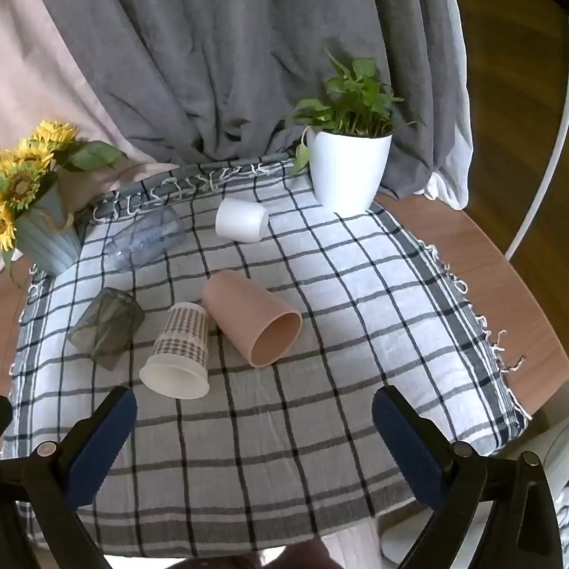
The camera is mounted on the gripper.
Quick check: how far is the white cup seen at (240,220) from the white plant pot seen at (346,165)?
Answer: 18.3cm
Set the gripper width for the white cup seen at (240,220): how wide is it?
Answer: It measures about 7.6cm.
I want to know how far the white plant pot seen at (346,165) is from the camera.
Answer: Roughly 38.0cm.
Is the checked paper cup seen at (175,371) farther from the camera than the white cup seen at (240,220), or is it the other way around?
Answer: I think the white cup.
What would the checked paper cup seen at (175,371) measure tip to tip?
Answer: Roughly 10.6cm.
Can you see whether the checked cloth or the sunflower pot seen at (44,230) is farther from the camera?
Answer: The sunflower pot sits farther back.
